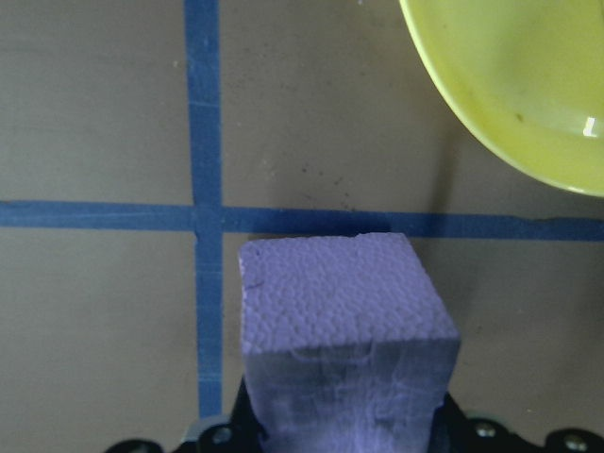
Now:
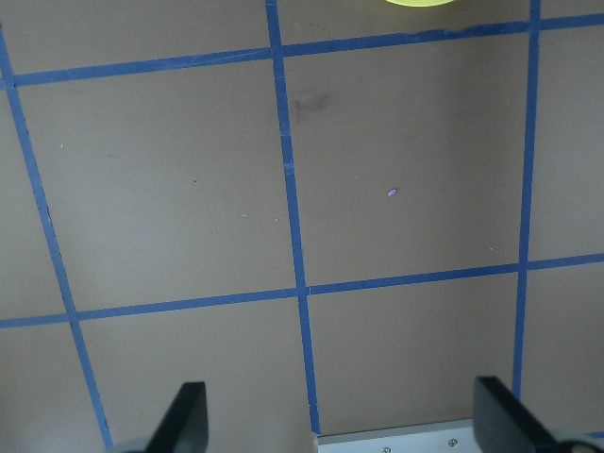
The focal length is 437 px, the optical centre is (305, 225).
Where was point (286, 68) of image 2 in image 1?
[228, 254]
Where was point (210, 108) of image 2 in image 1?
[28, 316]
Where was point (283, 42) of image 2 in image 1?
[227, 200]
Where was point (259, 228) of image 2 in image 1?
out of view
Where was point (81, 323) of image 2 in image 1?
out of view
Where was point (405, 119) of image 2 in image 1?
[466, 369]
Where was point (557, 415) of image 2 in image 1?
out of view
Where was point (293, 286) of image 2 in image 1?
out of view
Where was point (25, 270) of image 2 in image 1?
out of view
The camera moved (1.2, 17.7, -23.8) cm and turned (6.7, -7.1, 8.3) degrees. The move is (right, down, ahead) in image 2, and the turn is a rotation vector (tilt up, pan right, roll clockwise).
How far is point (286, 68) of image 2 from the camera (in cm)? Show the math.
Same point in image 1: (228, 254)
Lens distortion: small
With the camera's turn undone = (228, 254) rotated by (-6.7, 7.1, -8.3) degrees = (291, 312)
Shift in y = 312 - 68 = 244 px
Pixels from centre = 312 - 225 = 87 px
Depth = (focal length · move down - pixels from centre · move ahead) / shift = (437 · 17.7 - 87 · (-23.8)) / 244 = (7734.9 - (-2070.6)) / 244 = 9805.5 / 244 = 40.2 cm
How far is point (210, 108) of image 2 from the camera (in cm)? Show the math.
Same point in image 1: (28, 316)
Lens distortion: small
With the camera's turn undone = (28, 316) rotated by (-6.7, 7.1, -8.3) degrees = (109, 397)
Shift in y = 397 - 108 = 289 px
Pixels from centre = 397 - 225 = 172 px
Depth = (focal length · move down - pixels from centre · move ahead) / shift = (437 · 17.7 - 172 · (-23.8)) / 289 = (7734.9 - (-4093.6)) / 289 = 11828.5 / 289 = 40.9 cm
